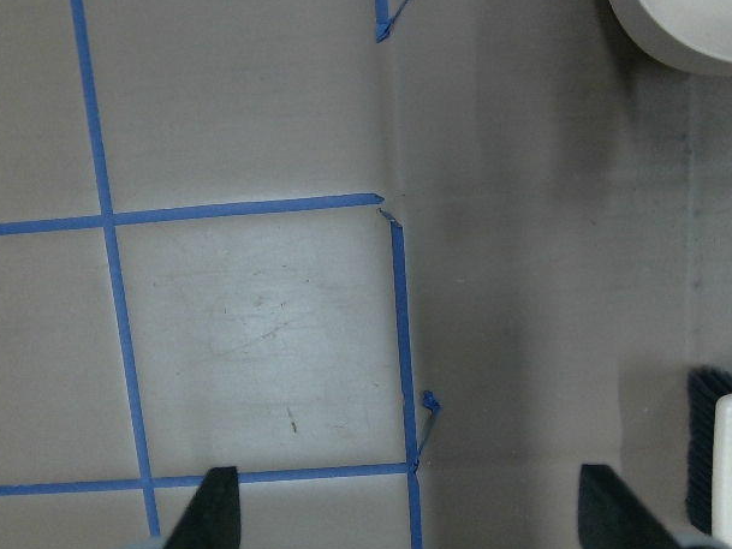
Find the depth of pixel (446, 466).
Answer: Along the camera's viewing axis, pixel (446, 466) is 0.493 metres out.
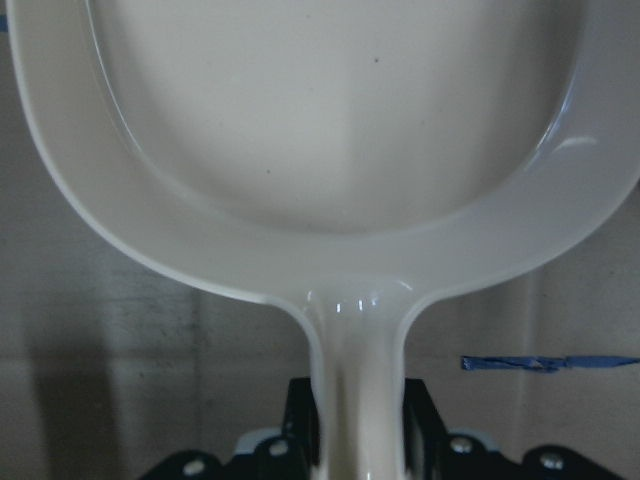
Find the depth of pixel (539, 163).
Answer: Along the camera's viewing axis, pixel (539, 163) is 0.198 metres out.
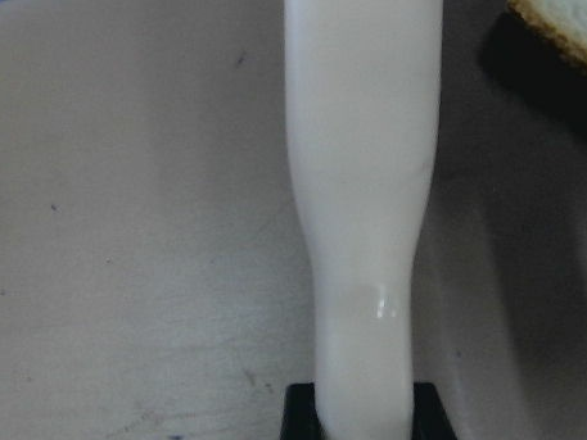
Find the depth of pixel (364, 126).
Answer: Along the camera's viewing axis, pixel (364, 126) is 0.137 metres out.
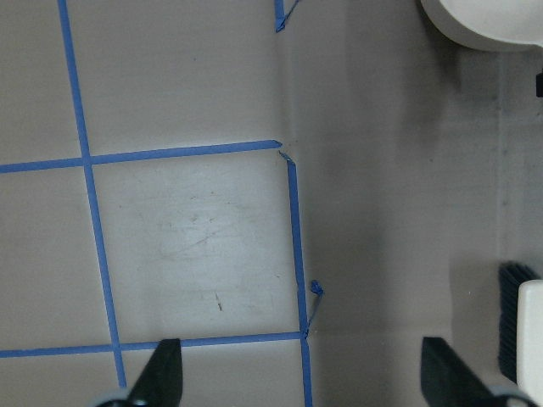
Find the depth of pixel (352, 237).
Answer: Along the camera's viewing axis, pixel (352, 237) is 0.471 metres out.
